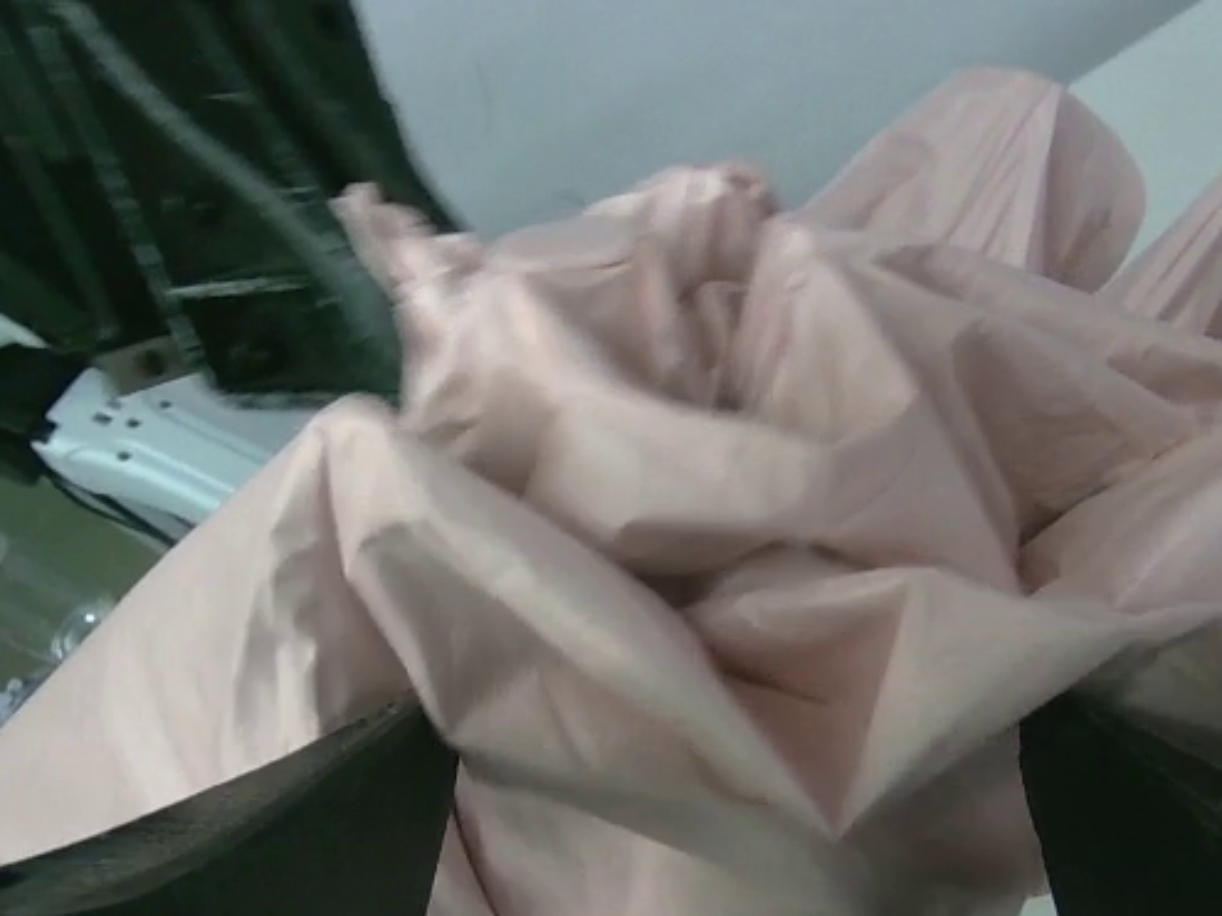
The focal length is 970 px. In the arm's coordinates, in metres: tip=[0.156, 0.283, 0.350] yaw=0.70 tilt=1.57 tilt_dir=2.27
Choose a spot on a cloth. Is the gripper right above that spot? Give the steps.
Cloth: at (751, 502)
Where the gripper would land: (729, 697)
Offset right in the image ≈ 0.019 m
Offset up in the image ≈ 0.004 m
Image right, in the arm's axes = (cos(yaw), sin(yaw)) = (cos(0.70), sin(0.70)) = (0.765, 0.644)
Image up, in the arm's axes = (-sin(yaw), cos(yaw)) = (-0.644, 0.765)
Move = offset right × image right + offset up × image up = 0.019 × (0.765, 0.644) + 0.004 × (-0.644, 0.765) = (0.012, 0.015) m
New position = tip + move = (0.156, 0.283) + (0.012, 0.015) = (0.168, 0.298) m
Length of the move = √(0.012² + 0.015²) = 0.019 m
Lined up (within 0.02 m)? 0.019 < 0.02, so yes
